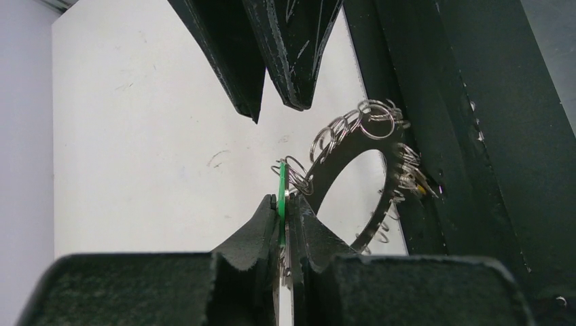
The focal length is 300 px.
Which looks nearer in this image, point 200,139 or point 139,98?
point 200,139

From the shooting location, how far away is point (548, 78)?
27.4cm

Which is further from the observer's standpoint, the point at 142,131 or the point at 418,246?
the point at 142,131

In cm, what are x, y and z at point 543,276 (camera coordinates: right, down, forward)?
(22.3, 9.9, 25.9)

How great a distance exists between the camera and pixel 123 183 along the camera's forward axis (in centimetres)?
53.4

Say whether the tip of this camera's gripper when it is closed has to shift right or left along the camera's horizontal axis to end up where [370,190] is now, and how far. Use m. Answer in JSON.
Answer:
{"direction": "right", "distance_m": 0.091}

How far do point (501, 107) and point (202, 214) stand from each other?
0.40 m

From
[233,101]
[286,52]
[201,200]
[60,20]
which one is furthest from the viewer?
[60,20]

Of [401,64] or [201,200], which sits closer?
[401,64]

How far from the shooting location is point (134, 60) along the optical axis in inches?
22.06

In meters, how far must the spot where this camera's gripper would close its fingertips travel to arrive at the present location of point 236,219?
0.28

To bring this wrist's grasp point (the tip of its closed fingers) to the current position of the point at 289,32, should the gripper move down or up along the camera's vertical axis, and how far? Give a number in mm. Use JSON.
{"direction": "up", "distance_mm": 73}

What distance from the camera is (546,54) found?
0.28 m

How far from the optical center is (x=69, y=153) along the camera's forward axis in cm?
62.9

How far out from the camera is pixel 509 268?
0.888 ft

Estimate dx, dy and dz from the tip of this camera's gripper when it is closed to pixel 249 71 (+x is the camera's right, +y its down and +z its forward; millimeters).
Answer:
(-21, -68, 6)

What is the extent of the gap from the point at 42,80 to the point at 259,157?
24.76 inches

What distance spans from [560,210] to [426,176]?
114mm

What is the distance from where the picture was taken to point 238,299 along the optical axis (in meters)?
0.04

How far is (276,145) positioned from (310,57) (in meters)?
0.27

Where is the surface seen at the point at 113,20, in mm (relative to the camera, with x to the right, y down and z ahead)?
(-374, -303, 609)

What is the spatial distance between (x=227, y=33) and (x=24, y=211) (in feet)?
2.29

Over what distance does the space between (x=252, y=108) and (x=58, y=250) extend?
682 mm

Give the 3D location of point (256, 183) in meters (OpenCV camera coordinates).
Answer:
(-0.049, 0.024, 0.406)

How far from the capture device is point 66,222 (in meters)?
0.60

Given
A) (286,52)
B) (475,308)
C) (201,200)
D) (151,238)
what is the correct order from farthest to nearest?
1. (151,238)
2. (201,200)
3. (286,52)
4. (475,308)

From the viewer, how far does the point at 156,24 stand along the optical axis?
1.779 ft
